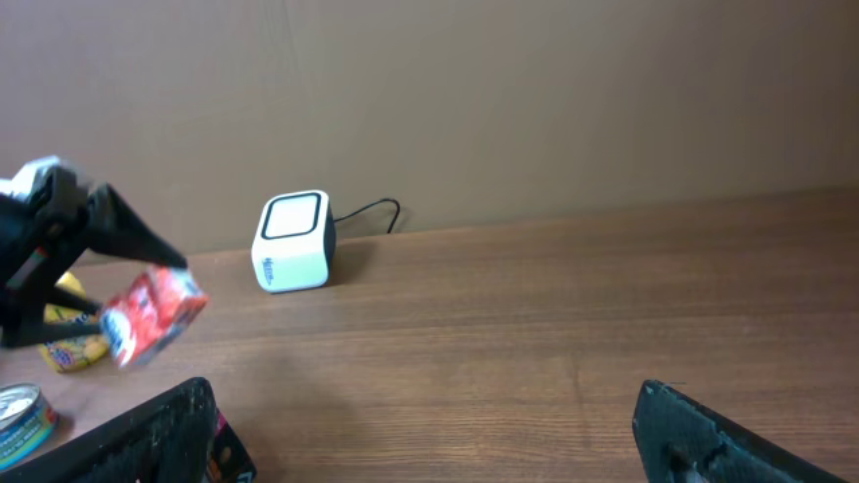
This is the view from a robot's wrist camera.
The move that takes the tool tip to the can at x=28, y=416, in its own frame, is 326 millimeters to the left, 207 millimeters down and 188 millimeters forward.
